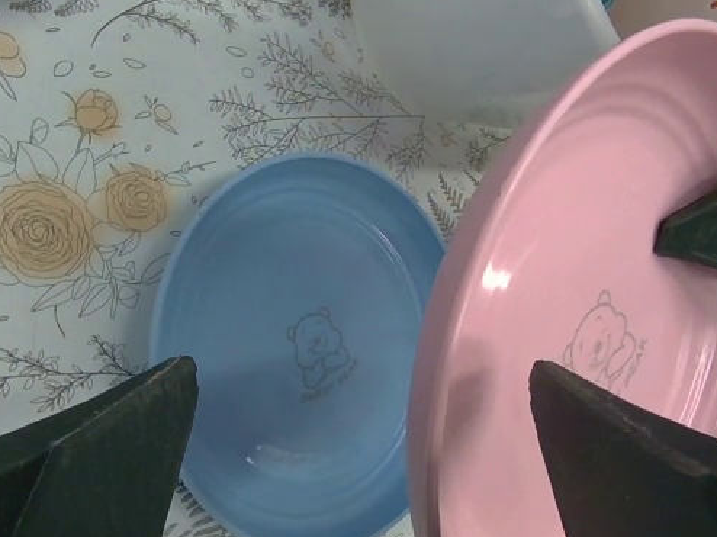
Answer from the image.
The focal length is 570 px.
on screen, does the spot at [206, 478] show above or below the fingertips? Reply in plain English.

In the 2D image, the spot at [206, 478] is below the fingertips.

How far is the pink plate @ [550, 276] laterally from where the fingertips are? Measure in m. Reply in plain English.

The left-right offset of the pink plate @ [550, 276] with respect to the end effector is 0.056 m to the right.

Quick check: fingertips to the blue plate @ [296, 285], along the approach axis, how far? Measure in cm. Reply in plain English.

The fingertips would draw even with the blue plate @ [296, 285] after a forward move of 11.6 cm.

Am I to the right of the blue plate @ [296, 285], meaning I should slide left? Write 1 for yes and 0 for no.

1

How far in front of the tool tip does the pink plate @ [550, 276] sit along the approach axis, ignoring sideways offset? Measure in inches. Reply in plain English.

Counting only the direction the gripper points, the pink plate @ [550, 276] is ahead of the jaw tips by 1.3 in.

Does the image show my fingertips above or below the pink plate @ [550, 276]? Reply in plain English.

The fingertips appear below the pink plate @ [550, 276] in the image.

